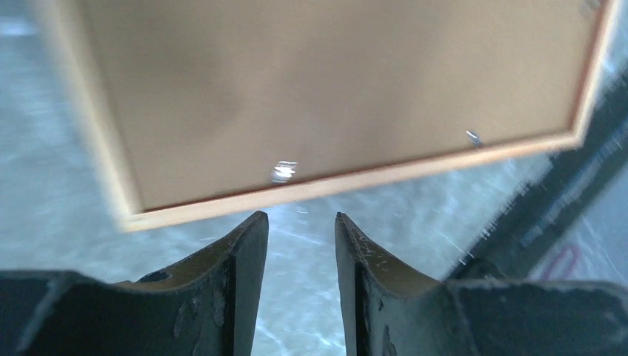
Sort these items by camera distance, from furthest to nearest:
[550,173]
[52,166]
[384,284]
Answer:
[550,173] → [52,166] → [384,284]

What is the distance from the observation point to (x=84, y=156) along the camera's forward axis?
21.9 centimetres

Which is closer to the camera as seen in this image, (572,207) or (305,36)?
(305,36)

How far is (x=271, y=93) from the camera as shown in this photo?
0.23 meters

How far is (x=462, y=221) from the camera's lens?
351 millimetres

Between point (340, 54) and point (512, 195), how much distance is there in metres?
0.26

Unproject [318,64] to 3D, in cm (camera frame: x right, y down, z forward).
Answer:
(0.4, -8.3, 22.9)

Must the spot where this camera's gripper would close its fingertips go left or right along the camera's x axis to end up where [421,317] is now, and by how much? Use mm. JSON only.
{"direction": "right", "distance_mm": 20}

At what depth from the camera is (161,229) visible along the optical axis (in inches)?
10.00

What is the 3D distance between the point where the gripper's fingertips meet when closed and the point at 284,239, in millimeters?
149

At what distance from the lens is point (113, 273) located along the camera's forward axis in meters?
0.26

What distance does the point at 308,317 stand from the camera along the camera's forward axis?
13.26 inches

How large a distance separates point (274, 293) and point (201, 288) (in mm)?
260

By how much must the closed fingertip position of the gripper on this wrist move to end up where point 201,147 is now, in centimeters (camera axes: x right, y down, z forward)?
(-7.5, -4.1, 8.3)

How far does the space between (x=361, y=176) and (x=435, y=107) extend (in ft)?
0.29

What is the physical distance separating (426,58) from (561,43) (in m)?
0.15

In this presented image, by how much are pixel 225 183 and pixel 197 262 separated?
16.3 centimetres

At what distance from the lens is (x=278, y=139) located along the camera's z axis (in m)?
0.24

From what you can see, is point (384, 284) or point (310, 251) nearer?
point (384, 284)

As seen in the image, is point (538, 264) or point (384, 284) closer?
point (384, 284)

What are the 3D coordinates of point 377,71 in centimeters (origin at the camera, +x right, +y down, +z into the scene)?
(4.9, -8.3, 24.5)

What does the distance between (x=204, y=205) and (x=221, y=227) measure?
0.102ft

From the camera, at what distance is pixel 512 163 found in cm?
33.9

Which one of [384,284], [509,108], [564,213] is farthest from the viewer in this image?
[564,213]

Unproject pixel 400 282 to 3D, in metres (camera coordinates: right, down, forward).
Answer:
(0.020, 0.023, 0.071)

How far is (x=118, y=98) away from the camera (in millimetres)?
212

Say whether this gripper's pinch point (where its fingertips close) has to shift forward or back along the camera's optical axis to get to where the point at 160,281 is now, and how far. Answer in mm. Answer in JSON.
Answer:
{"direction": "back", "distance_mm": 78}
